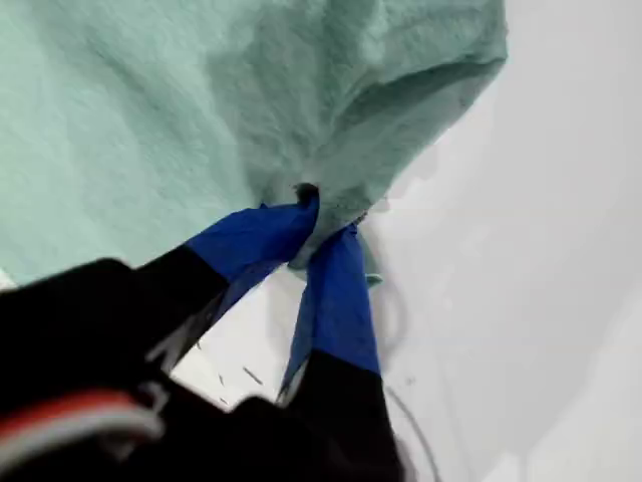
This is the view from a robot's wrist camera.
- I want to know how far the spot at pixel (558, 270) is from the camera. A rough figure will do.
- roughly 241 millimeters
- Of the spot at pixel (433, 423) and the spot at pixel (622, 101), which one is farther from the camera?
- the spot at pixel (433, 423)
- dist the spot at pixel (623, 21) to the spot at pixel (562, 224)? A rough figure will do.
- roughly 86 millimeters
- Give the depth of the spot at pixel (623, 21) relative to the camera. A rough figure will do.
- roughly 186 millimeters
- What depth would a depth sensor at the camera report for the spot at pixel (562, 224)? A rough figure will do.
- roughly 229 millimeters
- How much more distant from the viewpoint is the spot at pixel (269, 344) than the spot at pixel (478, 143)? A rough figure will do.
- roughly 91 millimeters
